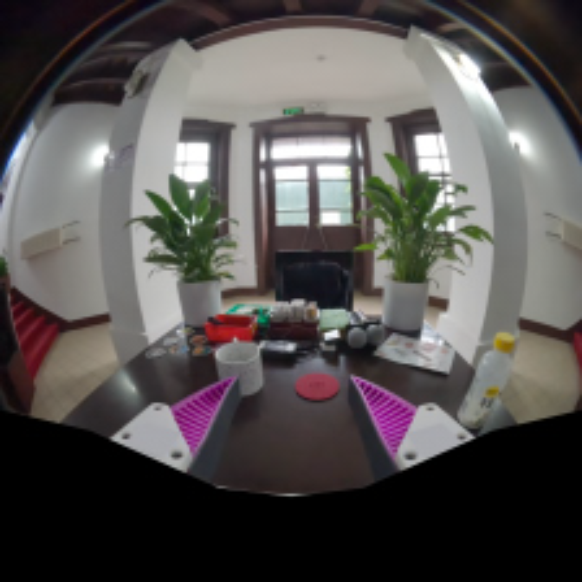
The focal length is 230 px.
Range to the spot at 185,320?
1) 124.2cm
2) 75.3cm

2

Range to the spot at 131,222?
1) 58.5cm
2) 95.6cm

1

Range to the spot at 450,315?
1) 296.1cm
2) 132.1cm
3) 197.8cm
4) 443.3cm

2

